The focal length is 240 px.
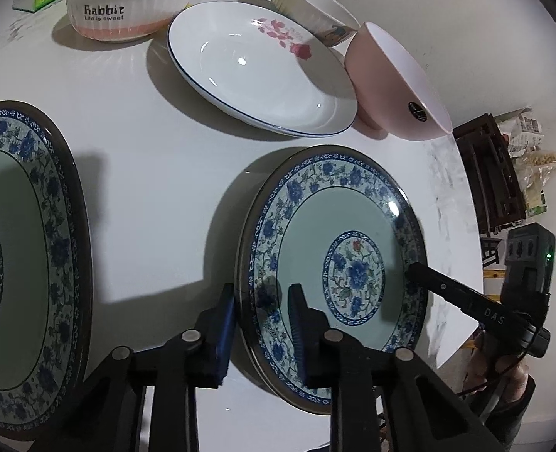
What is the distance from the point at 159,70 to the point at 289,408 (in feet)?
0.839

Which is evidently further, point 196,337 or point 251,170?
point 251,170

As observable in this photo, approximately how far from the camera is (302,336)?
0.081 metres

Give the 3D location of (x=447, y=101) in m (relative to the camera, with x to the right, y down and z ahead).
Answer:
(1.317, -0.950, 1.289)

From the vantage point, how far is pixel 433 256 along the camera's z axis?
10.30 inches

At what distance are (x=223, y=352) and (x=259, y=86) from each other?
0.189 m

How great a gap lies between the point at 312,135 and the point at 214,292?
0.111 meters

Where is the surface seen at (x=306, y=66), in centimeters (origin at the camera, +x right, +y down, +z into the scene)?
(3.1, -16.0, 20.1)

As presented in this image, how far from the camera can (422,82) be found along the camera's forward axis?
0.230 metres

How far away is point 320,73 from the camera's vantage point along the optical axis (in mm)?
201

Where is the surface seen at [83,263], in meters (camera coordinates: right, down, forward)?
(-0.080, 0.015, 0.073)

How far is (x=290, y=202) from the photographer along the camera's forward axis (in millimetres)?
141

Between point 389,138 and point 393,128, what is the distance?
72mm

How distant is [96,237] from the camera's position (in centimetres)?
9.5

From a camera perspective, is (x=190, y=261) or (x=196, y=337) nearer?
(x=196, y=337)

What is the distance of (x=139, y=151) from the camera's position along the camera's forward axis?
115 millimetres

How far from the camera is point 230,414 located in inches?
4.22

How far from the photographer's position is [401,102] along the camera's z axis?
16.5cm

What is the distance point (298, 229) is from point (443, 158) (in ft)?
1.436

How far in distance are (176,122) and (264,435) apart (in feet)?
0.702

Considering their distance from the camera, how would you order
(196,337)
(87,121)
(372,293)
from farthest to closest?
(372,293) > (87,121) > (196,337)

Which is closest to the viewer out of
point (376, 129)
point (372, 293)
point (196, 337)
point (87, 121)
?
point (196, 337)
